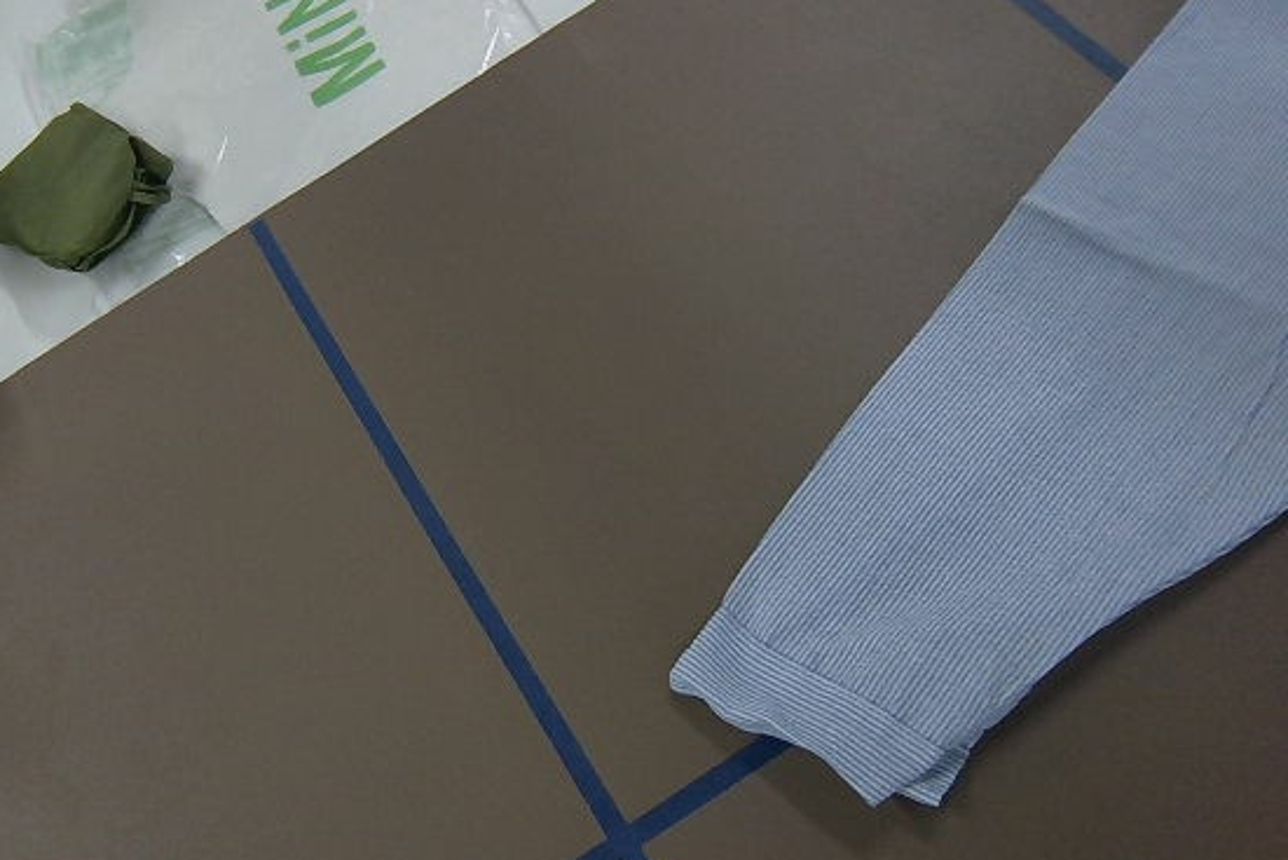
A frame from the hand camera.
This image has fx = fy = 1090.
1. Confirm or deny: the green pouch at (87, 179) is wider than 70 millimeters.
Yep.
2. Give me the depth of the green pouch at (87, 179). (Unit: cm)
74.5 centimeters.
